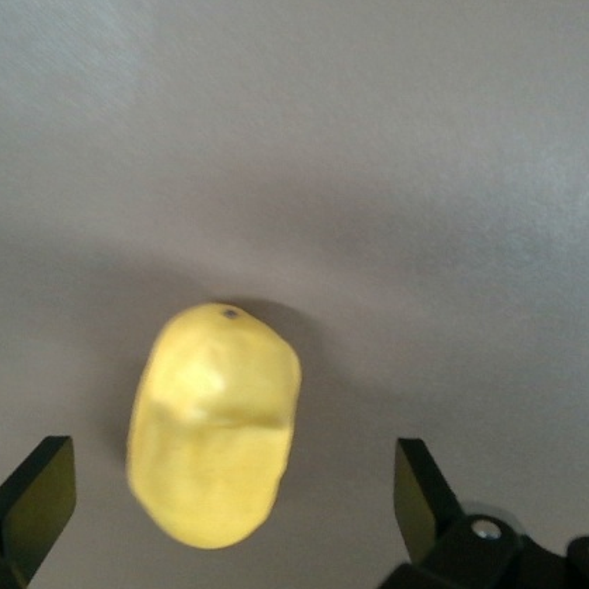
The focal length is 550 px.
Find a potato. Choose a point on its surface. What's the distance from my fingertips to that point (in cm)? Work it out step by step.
Where the fingertips would meet: pixel (235, 473), depth ≈ 16.4 cm
Potato: pixel (217, 416), depth ≈ 15.5 cm
Ahead = object depth - fingertip depth = 15.5 - 16.4 = -0.9 cm
Right of the fingertips ≈ -0.5 cm
Down from the fingertips ≈ -2.0 cm
Straight-line distance = √(ahead² + right² + down²) = √((-0.9)² + (-0.5)² + (-2.0)²) = 2.2 cm
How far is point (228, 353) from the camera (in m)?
0.16
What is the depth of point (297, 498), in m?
0.20
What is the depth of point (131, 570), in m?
0.21
